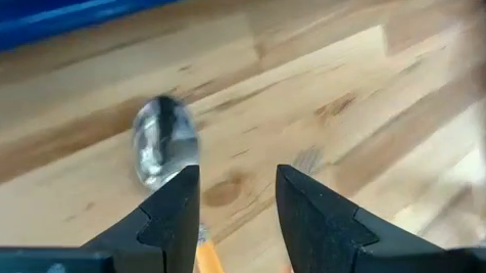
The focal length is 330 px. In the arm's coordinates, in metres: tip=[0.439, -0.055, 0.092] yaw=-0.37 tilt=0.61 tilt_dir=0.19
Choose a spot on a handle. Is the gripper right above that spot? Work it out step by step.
Handle: pixel (210, 268)
Spot straight below the gripper: (145, 151)
Error right in the picture ~ 0.049 m
Error up in the picture ~ -0.085 m
Picture right, in the arm's axes = (cos(yaw), sin(yaw)) = (cos(-0.37), sin(-0.37)) = (0.932, -0.362)
Picture up, in the arm's axes = (-sin(yaw), cos(yaw)) = (0.362, 0.932)
Move = error right * picture right + error up * picture up = 0.049 * (0.932, -0.362) + (-0.085) * (0.362, 0.932) = (0.015, -0.097) m
New position = tip + move = (0.439, -0.055) + (0.015, -0.097) = (0.454, -0.152) m
Distance to move = sqrt(0.015**2 + (-0.097)**2) = 0.098 m
Lined up (within 0.02 m)? 0.098 >= 0.02, so no
